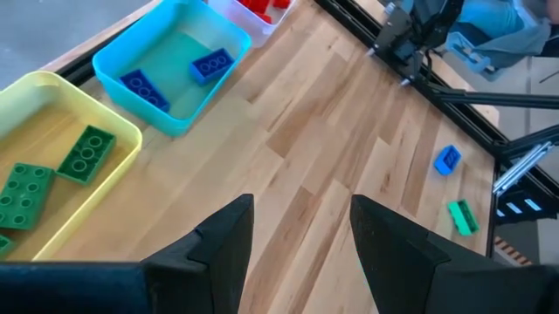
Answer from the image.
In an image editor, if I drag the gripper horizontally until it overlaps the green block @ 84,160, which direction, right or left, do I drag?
left
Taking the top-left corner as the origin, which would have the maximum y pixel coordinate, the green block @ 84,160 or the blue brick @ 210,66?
the green block
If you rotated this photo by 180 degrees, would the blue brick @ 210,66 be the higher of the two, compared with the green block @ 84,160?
no
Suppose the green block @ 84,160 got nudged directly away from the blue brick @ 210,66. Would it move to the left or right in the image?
left
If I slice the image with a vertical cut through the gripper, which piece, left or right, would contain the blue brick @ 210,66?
left
